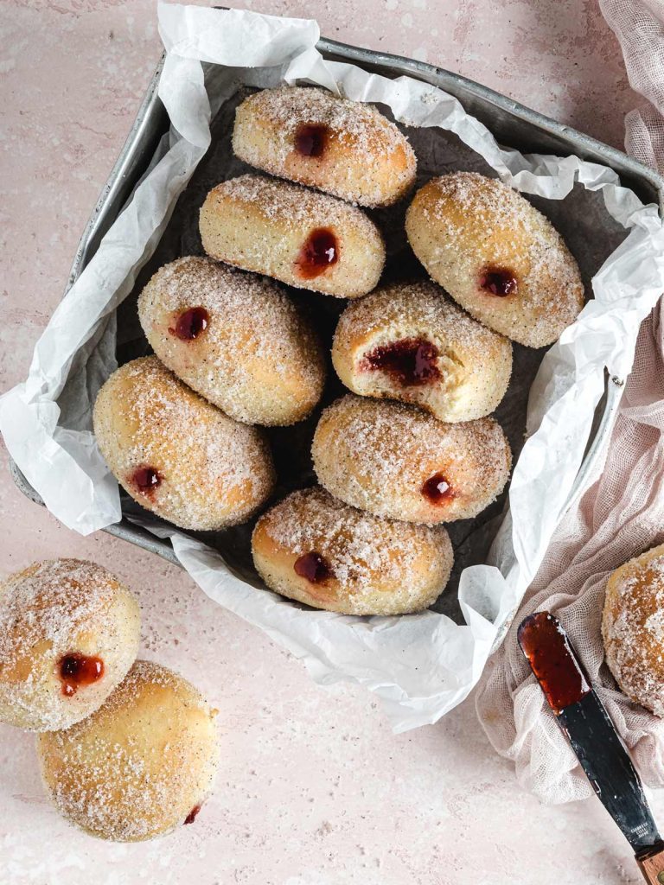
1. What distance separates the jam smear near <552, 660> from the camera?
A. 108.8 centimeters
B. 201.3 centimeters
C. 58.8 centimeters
C.
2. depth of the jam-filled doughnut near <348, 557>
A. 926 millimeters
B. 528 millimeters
B.
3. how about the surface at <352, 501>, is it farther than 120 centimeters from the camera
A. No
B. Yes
A.
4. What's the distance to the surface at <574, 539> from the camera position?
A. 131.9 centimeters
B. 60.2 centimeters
B.
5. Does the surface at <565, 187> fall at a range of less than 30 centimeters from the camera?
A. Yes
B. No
B.
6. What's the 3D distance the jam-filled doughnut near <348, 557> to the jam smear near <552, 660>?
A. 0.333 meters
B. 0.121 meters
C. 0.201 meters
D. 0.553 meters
B.
